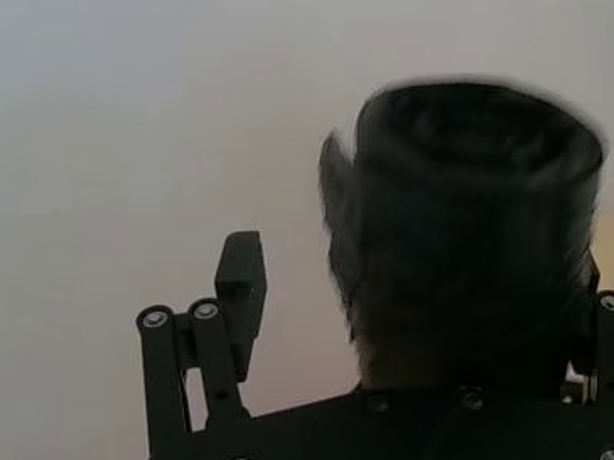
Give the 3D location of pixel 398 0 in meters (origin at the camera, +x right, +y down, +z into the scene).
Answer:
(0.071, -0.177, 0.498)

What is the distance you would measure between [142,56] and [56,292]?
0.477 ft

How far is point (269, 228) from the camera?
0.476 metres

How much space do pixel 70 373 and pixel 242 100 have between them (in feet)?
0.644

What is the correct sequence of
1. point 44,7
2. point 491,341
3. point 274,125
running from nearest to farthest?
point 491,341 < point 44,7 < point 274,125

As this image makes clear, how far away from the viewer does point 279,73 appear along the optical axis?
0.454 metres

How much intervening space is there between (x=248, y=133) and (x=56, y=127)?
12.0 cm

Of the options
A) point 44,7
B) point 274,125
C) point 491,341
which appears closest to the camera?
point 491,341

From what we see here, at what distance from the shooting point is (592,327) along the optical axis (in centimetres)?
14.9

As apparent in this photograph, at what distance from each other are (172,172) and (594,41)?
467mm

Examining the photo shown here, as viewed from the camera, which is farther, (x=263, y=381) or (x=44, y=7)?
(x=263, y=381)

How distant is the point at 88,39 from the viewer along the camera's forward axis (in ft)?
1.263

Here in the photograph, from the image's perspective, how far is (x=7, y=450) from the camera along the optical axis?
0.404 m

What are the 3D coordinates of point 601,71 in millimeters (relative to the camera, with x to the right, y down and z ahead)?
(313, -169, 665)

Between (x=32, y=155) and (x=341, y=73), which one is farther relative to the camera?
(x=341, y=73)

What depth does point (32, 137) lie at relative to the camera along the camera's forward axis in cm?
38.1

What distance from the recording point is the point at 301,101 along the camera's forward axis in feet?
1.540

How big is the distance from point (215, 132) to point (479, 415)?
34.8cm

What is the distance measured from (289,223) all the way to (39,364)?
0.179 meters

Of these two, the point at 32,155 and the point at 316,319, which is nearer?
the point at 32,155

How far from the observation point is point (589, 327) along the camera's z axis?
0.150 m

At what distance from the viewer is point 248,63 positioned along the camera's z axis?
441 millimetres

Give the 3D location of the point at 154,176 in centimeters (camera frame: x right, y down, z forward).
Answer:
(-9.2, -3.4, 42.2)
